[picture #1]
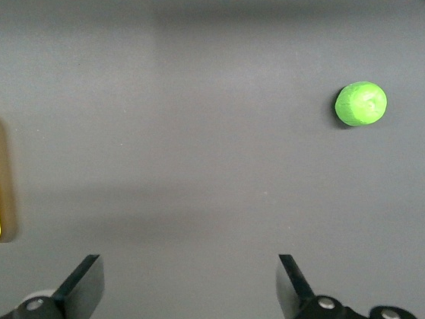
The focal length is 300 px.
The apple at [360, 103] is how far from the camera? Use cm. 47.7
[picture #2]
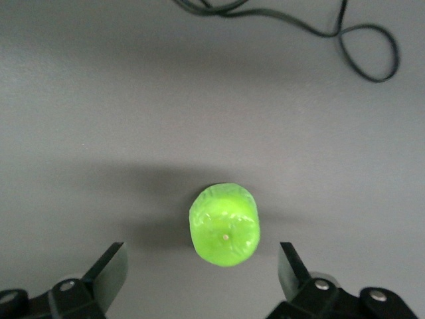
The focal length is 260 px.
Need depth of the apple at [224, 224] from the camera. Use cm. 21.3
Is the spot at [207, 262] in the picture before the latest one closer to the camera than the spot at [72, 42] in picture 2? No
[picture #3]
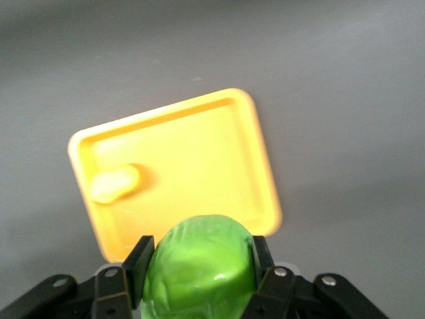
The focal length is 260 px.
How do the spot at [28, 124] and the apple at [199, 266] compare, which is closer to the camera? apple at [199, 266]
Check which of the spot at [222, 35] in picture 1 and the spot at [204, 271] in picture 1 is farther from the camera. spot at [204, 271] in picture 1
